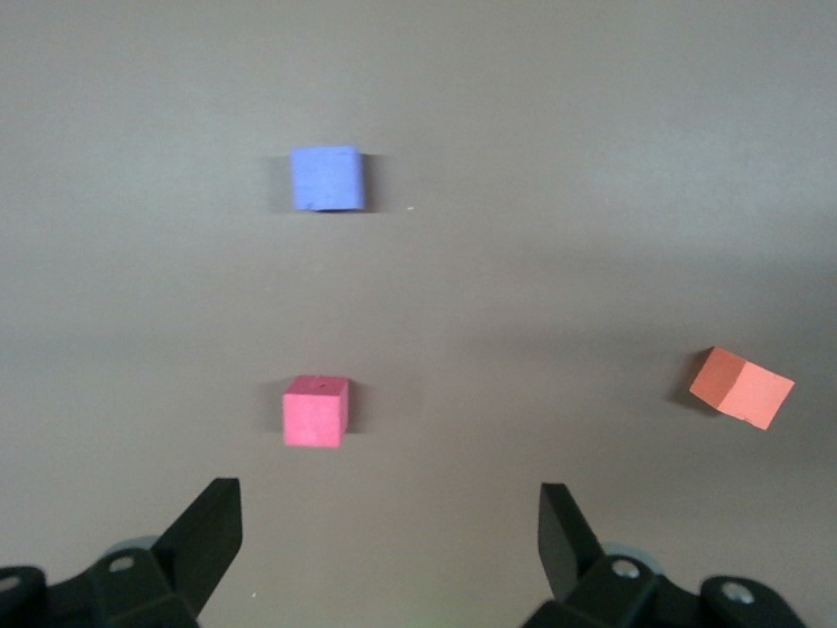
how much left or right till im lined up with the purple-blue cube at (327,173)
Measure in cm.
left 8.2

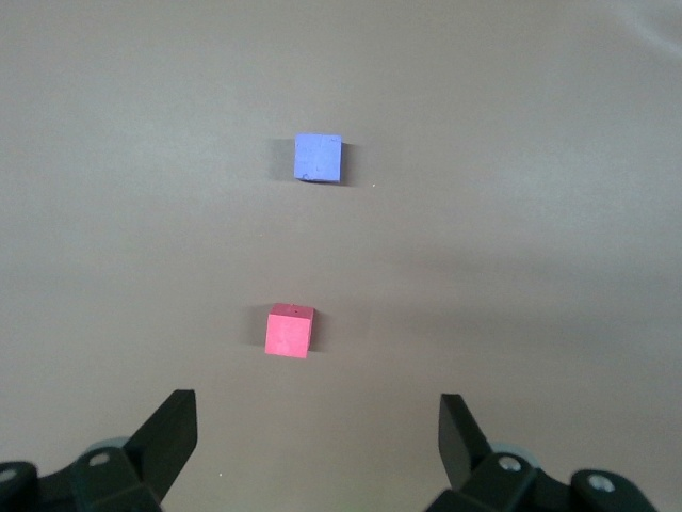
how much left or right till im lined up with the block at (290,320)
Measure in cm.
left 6.7

